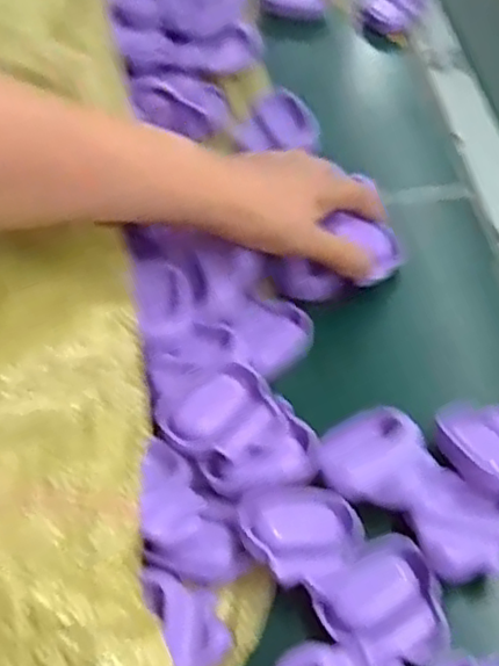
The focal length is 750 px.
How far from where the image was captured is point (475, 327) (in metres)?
0.60

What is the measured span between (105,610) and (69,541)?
45 mm

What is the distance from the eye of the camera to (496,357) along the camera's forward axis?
1.968ft

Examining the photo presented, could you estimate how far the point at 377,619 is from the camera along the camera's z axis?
0.36 m

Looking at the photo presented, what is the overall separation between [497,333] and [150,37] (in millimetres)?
371

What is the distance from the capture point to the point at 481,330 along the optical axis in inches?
23.77

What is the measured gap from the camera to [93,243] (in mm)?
460

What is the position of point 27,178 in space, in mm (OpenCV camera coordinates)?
(-102, -71, 377)

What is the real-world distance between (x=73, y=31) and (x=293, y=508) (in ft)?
1.06

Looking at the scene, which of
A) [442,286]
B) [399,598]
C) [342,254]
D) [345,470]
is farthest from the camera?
[442,286]

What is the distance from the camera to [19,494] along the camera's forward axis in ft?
1.16

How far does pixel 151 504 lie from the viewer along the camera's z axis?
0.38 meters

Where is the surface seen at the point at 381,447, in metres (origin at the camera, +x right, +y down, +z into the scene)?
(0.074, 0.064, 0.407)

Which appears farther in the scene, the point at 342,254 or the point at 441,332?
the point at 441,332

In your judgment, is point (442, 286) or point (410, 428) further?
point (442, 286)

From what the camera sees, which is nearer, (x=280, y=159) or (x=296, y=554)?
(x=296, y=554)

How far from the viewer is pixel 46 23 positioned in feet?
1.60

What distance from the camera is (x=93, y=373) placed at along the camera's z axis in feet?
1.35

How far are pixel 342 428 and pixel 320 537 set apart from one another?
0.07m

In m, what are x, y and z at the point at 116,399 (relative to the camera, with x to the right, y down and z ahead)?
(-0.068, 0.037, 0.405)

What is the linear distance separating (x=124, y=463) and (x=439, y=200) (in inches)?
13.35

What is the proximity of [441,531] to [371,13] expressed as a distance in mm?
507

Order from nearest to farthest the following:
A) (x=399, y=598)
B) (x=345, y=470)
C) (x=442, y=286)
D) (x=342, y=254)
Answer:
(x=399, y=598) < (x=345, y=470) < (x=342, y=254) < (x=442, y=286)
